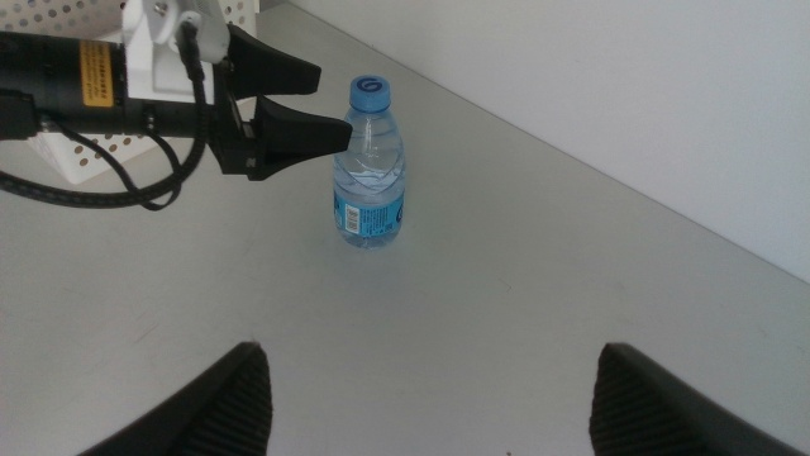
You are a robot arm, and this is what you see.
| the cap width | 3 cm. |
| the bottle located at x=370, y=166 ↔ the cap located at x=370, y=96 distance | 6 cm. |
| grip width for the bottle | 6 cm. |
